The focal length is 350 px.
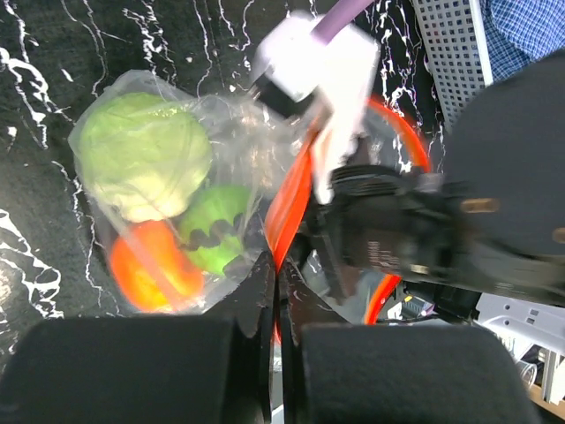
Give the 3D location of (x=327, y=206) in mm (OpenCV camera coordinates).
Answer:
(24, -5, 186)

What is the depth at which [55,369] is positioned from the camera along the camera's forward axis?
3.2 cm

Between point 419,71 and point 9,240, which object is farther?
point 419,71

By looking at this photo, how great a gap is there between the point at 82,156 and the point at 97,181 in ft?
0.070

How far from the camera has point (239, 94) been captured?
0.351m

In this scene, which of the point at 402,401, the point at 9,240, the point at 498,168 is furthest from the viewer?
the point at 9,240

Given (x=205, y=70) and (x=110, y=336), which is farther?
(x=205, y=70)

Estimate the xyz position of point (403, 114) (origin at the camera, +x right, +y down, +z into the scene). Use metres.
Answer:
(0.172, -0.146, 0.495)

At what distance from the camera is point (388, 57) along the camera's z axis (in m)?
0.456

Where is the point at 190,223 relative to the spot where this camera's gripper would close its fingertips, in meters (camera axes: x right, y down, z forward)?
(-0.075, -0.012, 0.135)

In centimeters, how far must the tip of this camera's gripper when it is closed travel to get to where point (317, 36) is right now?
10.0

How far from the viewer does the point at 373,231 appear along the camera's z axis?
181mm

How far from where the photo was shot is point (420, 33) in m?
0.477

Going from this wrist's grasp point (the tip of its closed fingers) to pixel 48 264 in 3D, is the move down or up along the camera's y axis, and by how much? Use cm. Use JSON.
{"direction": "down", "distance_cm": 2.3}

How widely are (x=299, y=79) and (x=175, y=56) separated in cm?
21.9

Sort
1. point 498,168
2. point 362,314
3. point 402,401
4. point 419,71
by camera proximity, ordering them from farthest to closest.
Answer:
point 362,314 > point 419,71 > point 498,168 > point 402,401

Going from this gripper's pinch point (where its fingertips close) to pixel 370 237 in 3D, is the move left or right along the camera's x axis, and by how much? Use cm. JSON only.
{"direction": "right", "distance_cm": 4.8}

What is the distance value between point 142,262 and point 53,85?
0.155 m

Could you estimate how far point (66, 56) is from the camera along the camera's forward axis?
267 millimetres

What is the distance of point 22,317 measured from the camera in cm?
28.8

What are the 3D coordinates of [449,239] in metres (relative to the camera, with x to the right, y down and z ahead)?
(0.078, 0.012, 0.161)

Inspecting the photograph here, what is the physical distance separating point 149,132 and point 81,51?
0.089 m

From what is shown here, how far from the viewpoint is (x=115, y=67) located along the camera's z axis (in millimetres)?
286

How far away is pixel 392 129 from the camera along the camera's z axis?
48.9 centimetres

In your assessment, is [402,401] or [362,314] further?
[362,314]

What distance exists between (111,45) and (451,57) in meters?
0.403

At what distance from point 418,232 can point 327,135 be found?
6.5 cm
